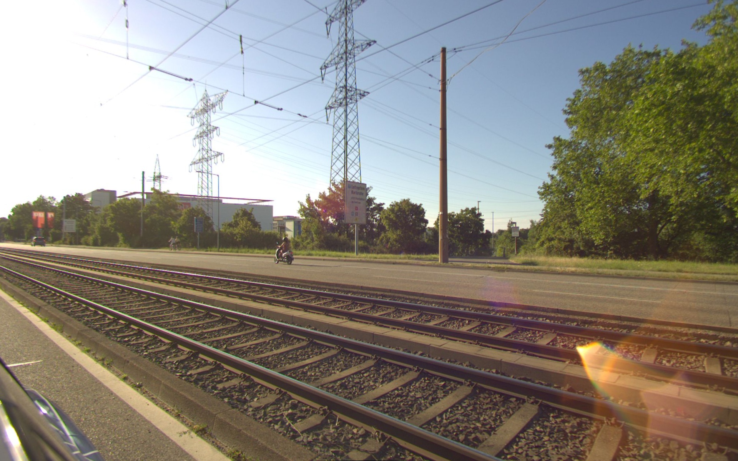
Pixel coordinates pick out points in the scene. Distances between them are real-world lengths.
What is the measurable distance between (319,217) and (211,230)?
17.1 metres

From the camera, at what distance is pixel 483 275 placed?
1570 centimetres

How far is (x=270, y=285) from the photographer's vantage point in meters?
11.7

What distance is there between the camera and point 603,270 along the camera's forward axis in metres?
16.0

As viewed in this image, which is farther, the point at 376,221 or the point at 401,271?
the point at 376,221

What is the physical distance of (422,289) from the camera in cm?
1079

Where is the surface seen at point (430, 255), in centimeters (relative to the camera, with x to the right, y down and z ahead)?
(499, 191, 2844)

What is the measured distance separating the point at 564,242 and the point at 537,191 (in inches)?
205

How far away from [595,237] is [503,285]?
21.9 metres

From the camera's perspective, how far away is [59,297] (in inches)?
407

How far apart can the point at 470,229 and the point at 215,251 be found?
33983mm

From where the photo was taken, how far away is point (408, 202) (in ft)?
120

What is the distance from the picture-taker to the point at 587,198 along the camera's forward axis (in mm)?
30586

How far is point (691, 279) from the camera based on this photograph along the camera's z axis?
13754 millimetres

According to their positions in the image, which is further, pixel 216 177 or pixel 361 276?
pixel 216 177

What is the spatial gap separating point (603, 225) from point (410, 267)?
15.8 meters

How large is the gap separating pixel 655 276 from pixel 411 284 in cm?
966

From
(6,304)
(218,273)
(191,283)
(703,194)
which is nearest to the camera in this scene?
(6,304)

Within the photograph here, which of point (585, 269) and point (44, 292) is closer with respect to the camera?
point (44, 292)

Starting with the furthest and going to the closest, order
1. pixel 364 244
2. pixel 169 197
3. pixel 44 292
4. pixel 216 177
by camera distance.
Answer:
pixel 169 197, pixel 216 177, pixel 364 244, pixel 44 292

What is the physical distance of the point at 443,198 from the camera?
21.3 m

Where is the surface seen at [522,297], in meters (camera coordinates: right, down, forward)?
(3.85, 1.61, 9.29)

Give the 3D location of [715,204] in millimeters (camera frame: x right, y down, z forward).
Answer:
(22429, -1502, 24458)
